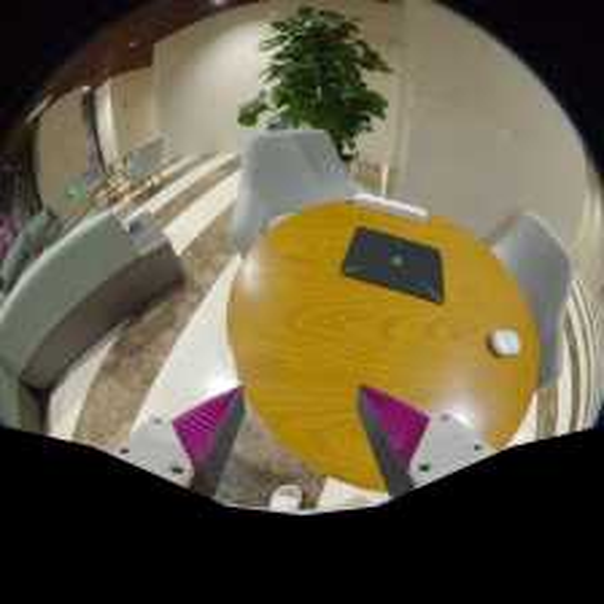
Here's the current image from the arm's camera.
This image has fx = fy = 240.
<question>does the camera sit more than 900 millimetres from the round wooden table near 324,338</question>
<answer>No</answer>
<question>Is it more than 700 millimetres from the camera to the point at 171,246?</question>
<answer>Yes</answer>
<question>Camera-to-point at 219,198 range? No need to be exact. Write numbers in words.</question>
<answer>Two thousand three hundred sixty-seven millimetres</answer>
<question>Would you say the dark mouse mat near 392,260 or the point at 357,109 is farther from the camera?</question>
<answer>The point at 357,109</answer>
